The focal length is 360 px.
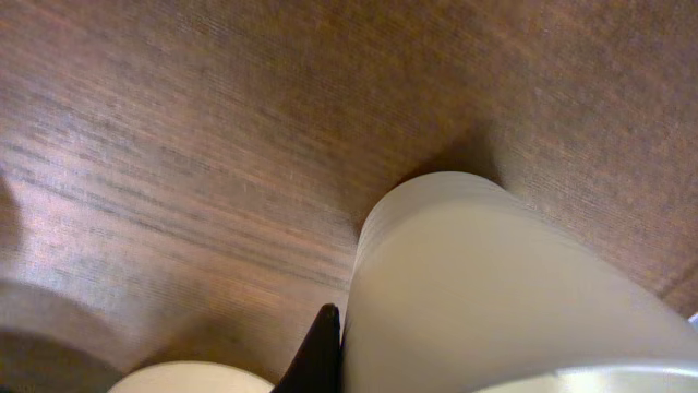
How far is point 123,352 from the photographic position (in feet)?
0.533

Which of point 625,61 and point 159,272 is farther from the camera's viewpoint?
point 159,272

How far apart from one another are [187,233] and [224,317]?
4.5cm

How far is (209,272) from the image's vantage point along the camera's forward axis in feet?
0.453

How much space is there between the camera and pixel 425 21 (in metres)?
0.094

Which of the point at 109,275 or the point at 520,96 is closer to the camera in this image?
the point at 520,96

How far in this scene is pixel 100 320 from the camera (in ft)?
0.497

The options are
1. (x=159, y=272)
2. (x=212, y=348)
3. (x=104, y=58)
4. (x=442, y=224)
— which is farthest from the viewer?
(x=212, y=348)

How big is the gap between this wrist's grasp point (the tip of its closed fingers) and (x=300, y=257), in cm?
4.5

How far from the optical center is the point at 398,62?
0.325 feet

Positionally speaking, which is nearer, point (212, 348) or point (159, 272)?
point (159, 272)

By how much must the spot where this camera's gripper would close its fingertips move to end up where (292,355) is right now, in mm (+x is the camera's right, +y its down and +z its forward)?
(-26, 40, 70)

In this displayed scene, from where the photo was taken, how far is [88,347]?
0.526 ft

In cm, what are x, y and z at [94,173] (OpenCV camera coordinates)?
(-8.4, -0.8, 11.5)

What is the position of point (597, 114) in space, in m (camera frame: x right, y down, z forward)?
(0.076, -0.026, 0.108)

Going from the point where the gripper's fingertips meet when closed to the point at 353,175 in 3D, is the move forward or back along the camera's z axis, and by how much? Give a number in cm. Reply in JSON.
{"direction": "forward", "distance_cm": 2.2}

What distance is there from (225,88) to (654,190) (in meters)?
0.146

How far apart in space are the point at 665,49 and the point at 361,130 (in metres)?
0.088

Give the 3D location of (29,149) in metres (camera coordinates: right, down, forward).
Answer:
(-0.101, -0.015, 0.111)

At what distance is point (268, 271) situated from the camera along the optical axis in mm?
138

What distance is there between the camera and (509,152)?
0.114m

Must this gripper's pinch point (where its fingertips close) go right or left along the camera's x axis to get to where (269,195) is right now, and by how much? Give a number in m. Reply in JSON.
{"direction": "left", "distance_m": 0.026}

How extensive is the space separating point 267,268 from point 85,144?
0.073 metres

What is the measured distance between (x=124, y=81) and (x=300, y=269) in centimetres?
8.5

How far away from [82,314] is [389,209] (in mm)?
142

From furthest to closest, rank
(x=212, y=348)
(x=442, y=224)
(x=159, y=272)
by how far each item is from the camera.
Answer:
(x=212, y=348) > (x=159, y=272) > (x=442, y=224)

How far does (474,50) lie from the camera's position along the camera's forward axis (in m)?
0.098
